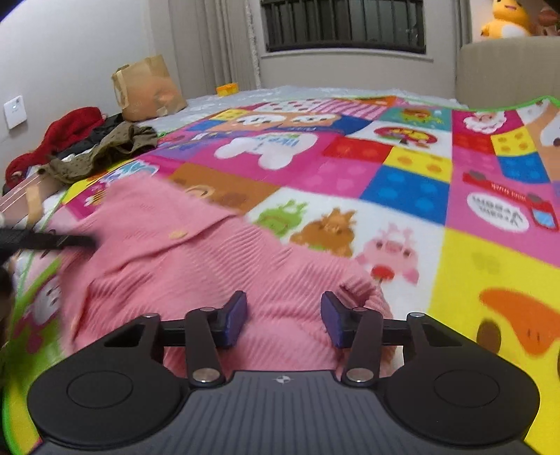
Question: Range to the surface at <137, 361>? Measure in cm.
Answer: 5.6

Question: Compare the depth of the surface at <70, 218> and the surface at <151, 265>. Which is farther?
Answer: surface at <70, 218>

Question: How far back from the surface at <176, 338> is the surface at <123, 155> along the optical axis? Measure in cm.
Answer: 45.7

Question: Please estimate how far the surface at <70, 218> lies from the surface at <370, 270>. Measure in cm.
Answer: 44.3

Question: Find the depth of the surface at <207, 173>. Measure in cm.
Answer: 36.5

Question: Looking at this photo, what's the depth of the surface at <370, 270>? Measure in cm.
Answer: 18.9

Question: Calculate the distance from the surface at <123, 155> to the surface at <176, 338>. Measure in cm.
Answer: 62.7

